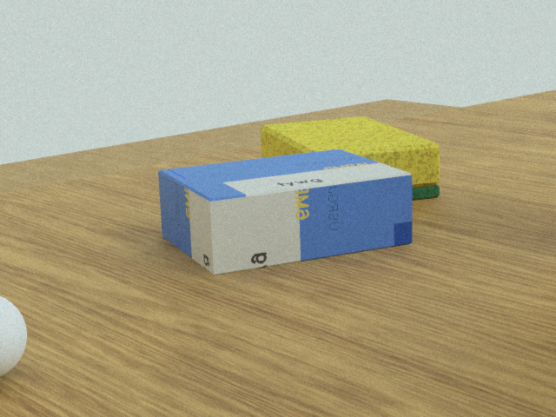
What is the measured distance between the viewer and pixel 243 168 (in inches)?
17.42

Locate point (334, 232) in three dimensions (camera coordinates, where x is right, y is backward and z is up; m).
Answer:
(0.022, -0.413, -0.009)

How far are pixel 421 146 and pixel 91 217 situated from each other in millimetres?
157

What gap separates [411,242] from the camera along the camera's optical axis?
42.8 centimetres

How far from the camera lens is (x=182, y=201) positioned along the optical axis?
41.9 centimetres

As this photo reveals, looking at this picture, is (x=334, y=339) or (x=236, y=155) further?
(x=236, y=155)

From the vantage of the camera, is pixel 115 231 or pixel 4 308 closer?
pixel 4 308

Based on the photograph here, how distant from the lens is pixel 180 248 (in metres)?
0.430

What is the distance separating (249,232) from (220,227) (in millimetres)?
12

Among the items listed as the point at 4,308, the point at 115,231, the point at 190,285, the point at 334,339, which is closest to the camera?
the point at 4,308

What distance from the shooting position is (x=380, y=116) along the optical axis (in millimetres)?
6199

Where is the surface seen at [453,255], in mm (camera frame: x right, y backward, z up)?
(68, -411, -18)

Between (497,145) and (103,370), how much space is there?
1.234ft

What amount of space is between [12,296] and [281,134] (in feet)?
0.648

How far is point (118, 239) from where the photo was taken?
1.485ft

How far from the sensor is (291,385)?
0.967 feet

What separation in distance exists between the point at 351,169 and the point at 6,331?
17.8cm

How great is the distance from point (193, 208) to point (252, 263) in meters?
0.032

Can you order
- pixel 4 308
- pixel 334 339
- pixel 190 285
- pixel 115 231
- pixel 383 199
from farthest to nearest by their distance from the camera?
1. pixel 115 231
2. pixel 383 199
3. pixel 190 285
4. pixel 334 339
5. pixel 4 308

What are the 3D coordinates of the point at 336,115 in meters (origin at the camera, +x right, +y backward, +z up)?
(0.349, -6.322, 0.555)

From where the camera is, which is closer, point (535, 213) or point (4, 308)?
point (4, 308)

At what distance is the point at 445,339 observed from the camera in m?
0.325

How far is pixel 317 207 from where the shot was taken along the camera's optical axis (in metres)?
0.407
